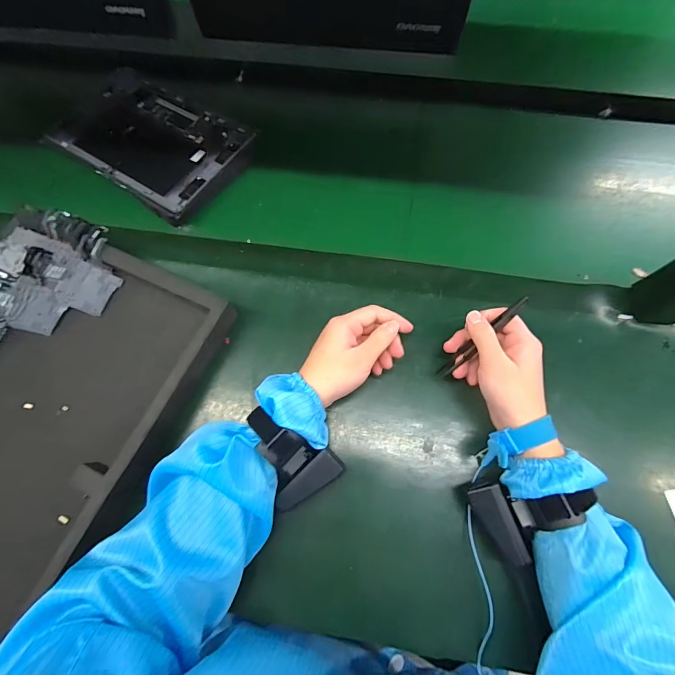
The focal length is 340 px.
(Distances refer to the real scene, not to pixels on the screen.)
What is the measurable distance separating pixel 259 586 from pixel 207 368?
0.726 ft

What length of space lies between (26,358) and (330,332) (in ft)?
1.145

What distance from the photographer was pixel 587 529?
0.893 feet

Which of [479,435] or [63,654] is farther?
[479,435]

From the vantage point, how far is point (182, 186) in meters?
0.454

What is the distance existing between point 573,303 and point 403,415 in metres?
0.236

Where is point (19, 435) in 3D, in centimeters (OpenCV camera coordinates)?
(-33.2, 10.2, 35.9)

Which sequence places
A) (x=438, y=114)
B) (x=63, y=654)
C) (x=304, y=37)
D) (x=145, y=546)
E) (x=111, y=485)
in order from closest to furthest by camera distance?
1. (x=63, y=654)
2. (x=145, y=546)
3. (x=111, y=485)
4. (x=304, y=37)
5. (x=438, y=114)

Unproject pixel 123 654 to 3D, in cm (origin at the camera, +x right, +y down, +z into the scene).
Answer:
(-14.0, 20.7, 22.5)

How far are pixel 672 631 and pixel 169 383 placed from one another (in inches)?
17.70

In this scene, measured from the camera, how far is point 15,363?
38.4cm

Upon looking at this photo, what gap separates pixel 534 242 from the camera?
771 mm

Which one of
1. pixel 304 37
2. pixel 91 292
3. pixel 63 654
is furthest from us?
pixel 304 37

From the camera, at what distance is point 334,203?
0.483m

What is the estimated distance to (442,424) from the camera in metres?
0.364

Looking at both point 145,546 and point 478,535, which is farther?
point 478,535

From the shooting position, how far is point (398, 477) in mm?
356

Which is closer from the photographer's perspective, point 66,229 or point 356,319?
point 356,319

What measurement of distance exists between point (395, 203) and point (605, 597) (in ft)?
1.556

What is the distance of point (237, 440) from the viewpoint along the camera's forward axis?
28.4 centimetres

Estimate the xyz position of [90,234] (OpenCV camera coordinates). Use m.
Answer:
(-0.281, -0.117, 0.391)

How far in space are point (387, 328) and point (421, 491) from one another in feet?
0.566

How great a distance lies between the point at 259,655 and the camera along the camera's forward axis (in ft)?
0.907
